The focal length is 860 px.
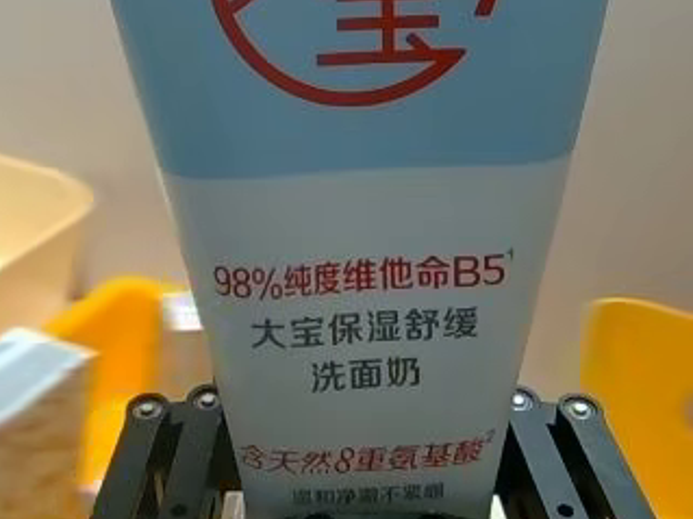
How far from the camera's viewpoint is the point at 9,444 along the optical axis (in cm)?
27.3

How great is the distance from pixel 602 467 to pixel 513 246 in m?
0.057

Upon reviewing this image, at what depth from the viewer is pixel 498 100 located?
91mm

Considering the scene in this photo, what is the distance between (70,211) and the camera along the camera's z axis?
0.525 meters

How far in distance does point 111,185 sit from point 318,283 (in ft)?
1.470

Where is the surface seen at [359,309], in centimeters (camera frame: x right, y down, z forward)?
(0.2, 0.6, 11.0)

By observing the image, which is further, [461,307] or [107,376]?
[107,376]

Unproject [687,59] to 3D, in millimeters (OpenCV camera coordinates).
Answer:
(167, -99, 419)

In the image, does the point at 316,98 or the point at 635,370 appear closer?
the point at 316,98

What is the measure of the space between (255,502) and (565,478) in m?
0.050

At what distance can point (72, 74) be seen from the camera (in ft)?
1.670

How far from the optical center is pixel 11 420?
0.884 feet

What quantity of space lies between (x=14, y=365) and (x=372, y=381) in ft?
0.692

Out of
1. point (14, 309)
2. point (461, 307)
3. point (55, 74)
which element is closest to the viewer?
point (461, 307)

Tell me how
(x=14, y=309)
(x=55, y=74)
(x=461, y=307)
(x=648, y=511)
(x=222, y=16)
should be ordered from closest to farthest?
(x=222, y=16)
(x=461, y=307)
(x=648, y=511)
(x=14, y=309)
(x=55, y=74)

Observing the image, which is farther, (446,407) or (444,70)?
(446,407)

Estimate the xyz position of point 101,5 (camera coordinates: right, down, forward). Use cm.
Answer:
(-14.6, -15.1, 48.9)

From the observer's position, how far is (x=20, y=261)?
42.6cm

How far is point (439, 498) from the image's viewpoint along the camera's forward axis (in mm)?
138

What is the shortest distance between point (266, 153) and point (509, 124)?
2.7 centimetres

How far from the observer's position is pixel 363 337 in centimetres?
11.3

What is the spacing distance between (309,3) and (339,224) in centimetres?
2.8

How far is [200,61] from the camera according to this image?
8.7 centimetres
